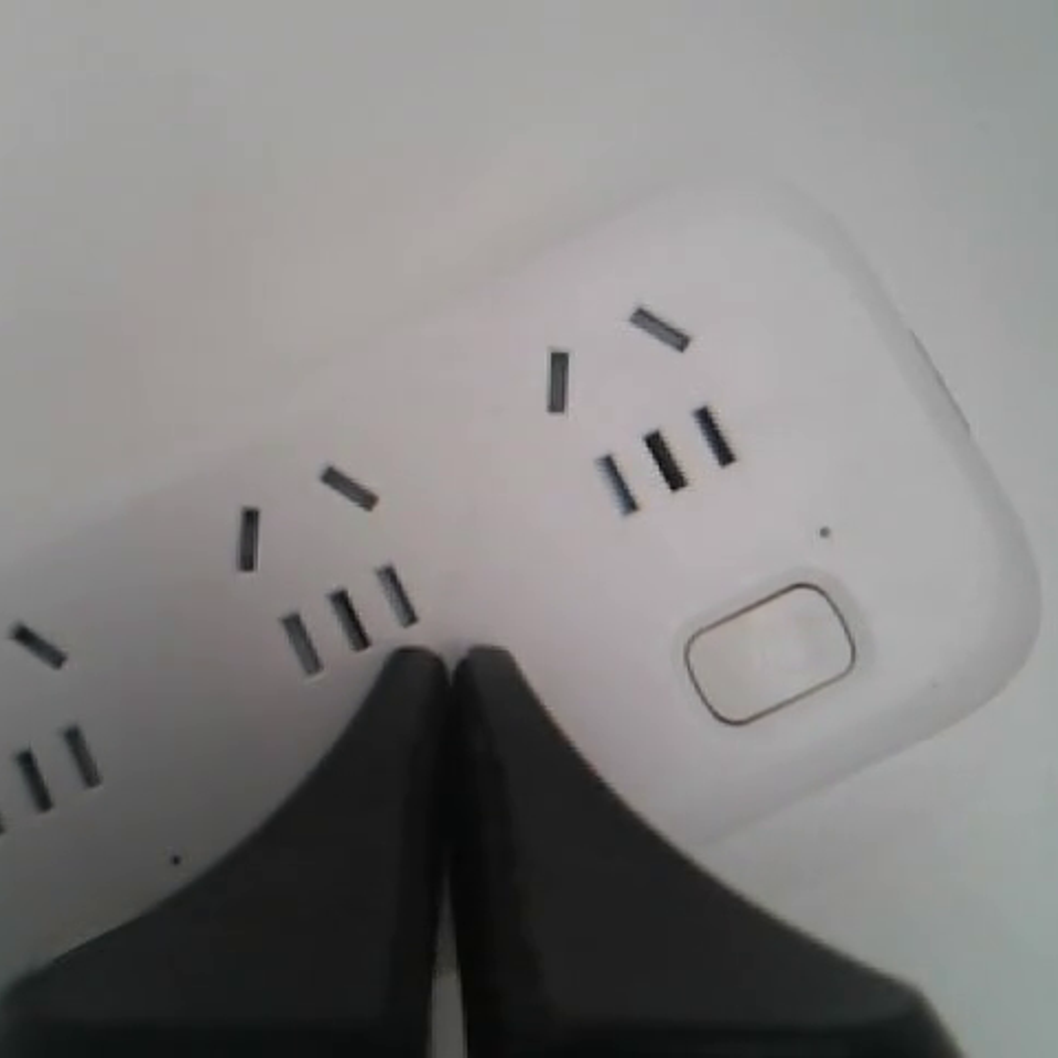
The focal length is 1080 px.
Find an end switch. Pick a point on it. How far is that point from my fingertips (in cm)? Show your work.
Where the fingertips would meet: pixel (451, 786), depth: about 12.0 cm
End switch: pixel (770, 649), depth: about 12.6 cm
Ahead = object depth - fingertip depth = 12.6 - 12.0 = 0.6 cm
Right of the fingertips: about 3.7 cm
Down from the fingertips: about -1.4 cm
Total distance = sqrt(ahead^2 + right^2 + down^2) = sqrt(0.6^2 + 3.7^2 + (-1.4)^2) = 4.0 cm
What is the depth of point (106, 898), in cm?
12.6
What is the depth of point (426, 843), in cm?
8.1
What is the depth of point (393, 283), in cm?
14.0
